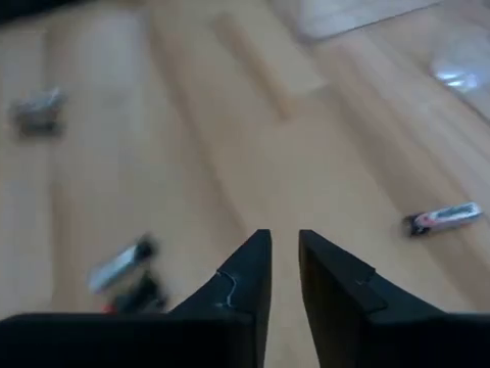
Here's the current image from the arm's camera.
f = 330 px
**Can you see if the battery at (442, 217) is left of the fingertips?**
No.

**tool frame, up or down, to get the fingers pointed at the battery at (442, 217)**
Down.

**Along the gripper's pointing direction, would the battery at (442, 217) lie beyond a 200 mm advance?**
No.

